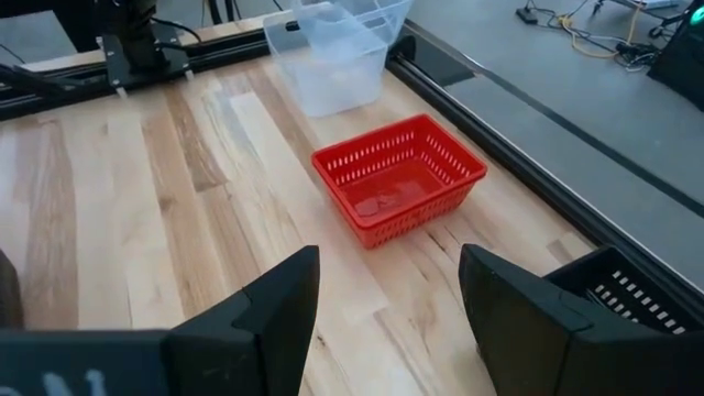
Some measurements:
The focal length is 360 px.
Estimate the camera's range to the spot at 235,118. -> approximately 538 mm
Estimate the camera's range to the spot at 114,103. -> approximately 569 mm
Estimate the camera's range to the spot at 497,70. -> approximately 2360 mm
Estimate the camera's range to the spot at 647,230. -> approximately 1468 mm
